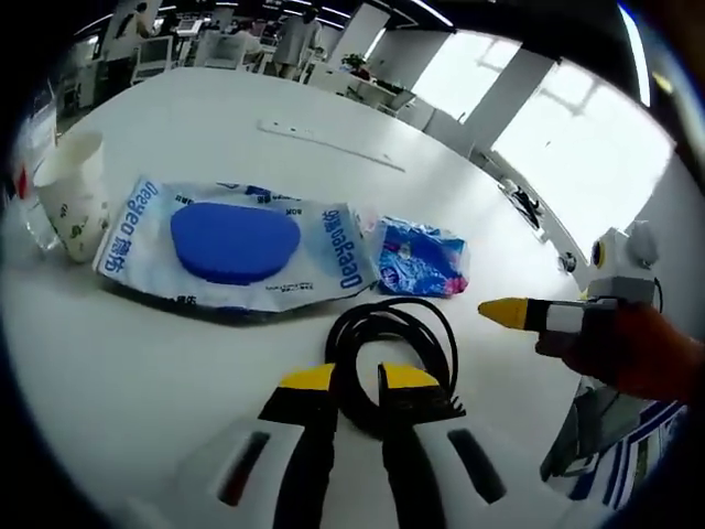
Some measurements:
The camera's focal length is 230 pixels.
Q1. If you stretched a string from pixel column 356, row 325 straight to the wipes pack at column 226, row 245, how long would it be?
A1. around 11.2 centimeters

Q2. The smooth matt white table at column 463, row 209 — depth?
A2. around 46.7 centimeters

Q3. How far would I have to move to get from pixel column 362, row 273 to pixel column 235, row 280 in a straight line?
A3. around 9.2 centimeters

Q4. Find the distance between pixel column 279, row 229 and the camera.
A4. around 18.1 centimeters

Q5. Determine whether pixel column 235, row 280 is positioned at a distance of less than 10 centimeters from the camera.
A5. no

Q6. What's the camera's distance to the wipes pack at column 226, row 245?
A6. around 14.8 centimeters

